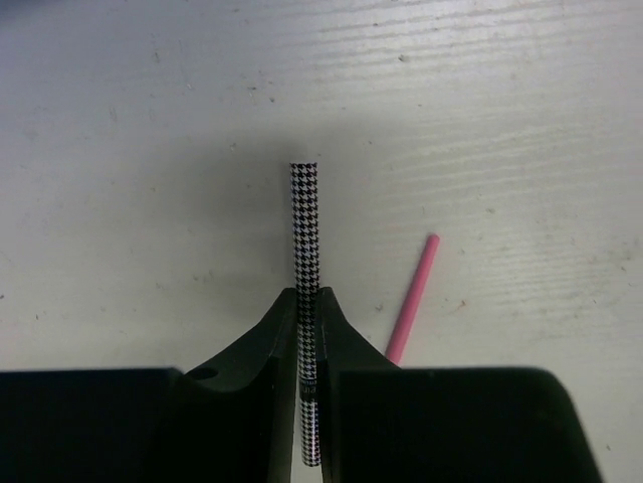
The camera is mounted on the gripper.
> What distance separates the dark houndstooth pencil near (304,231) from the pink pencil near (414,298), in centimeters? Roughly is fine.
5
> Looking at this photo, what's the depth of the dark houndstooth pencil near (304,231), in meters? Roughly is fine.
0.15
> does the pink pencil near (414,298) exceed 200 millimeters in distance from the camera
No
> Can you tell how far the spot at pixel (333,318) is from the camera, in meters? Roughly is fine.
0.11
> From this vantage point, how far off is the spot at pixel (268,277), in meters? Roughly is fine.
0.16
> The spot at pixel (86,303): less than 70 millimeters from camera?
No
